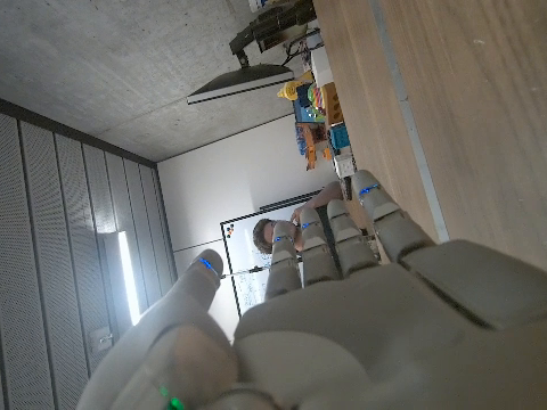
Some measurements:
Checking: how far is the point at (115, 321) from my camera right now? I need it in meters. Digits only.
1.58
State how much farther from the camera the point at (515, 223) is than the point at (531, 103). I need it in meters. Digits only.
0.03
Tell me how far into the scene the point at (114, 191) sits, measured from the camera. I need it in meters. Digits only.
1.88
